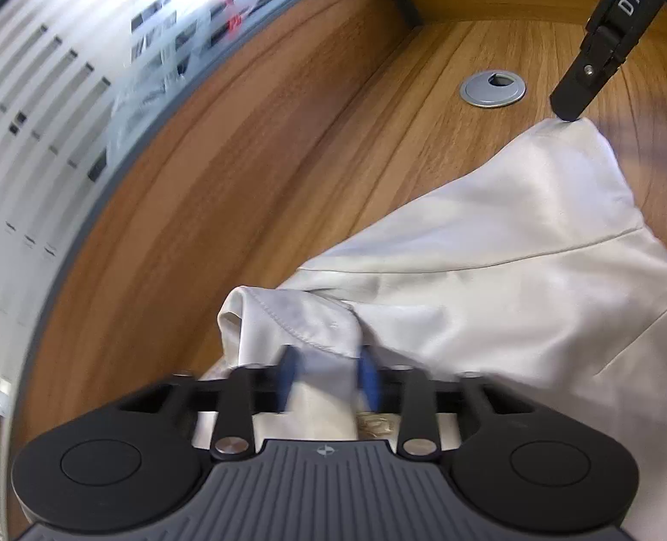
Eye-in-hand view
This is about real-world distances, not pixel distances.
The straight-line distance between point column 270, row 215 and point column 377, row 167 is 10.4 cm.
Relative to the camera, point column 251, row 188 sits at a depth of 26.5 cm.
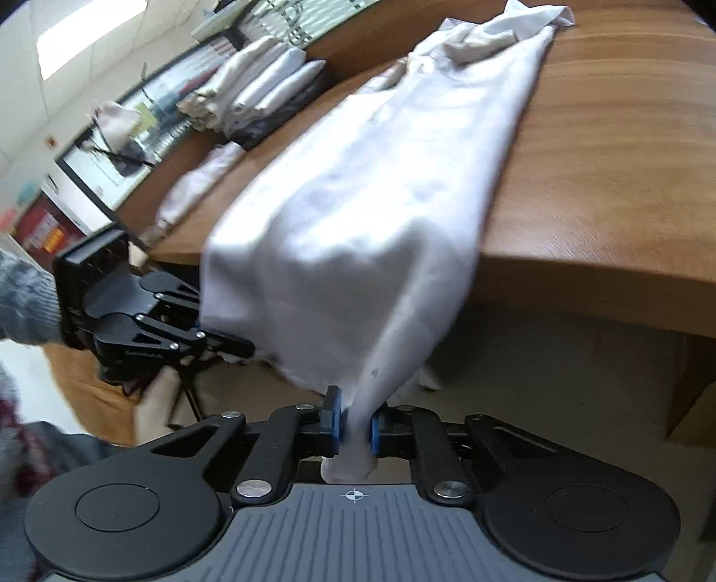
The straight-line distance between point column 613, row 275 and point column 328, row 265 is 11.2 cm.
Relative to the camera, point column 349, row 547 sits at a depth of 4.1 cm.
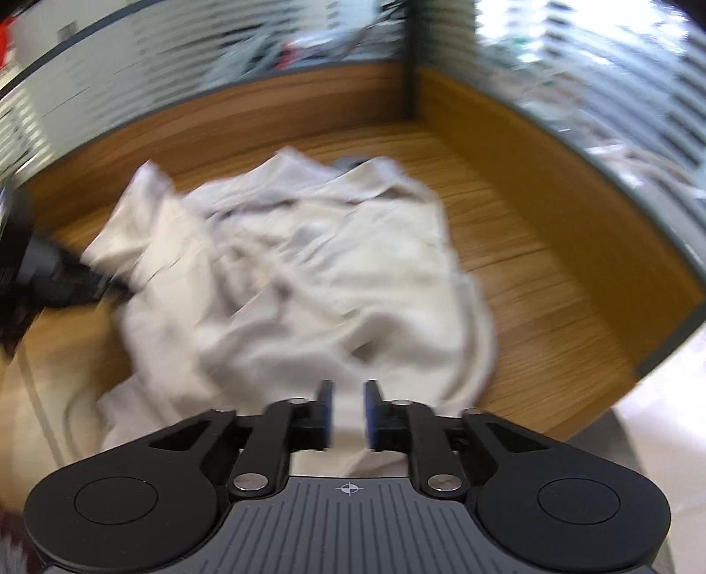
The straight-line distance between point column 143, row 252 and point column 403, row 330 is 28.2 cm.
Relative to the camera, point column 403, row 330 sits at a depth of 23.5 cm.
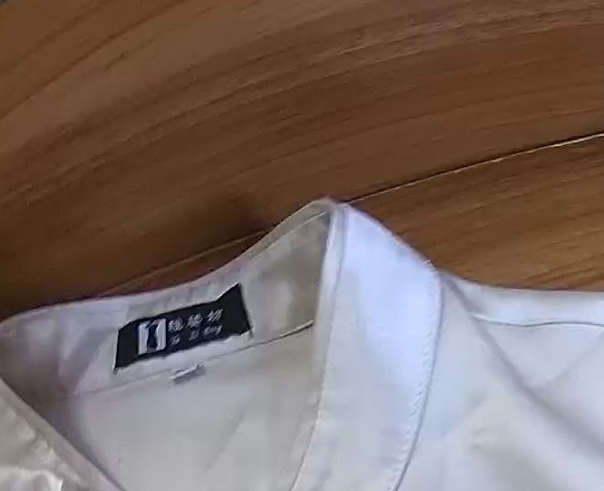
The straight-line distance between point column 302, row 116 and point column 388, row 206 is 4.5 cm.
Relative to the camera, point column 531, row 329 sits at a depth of 17.4 cm.
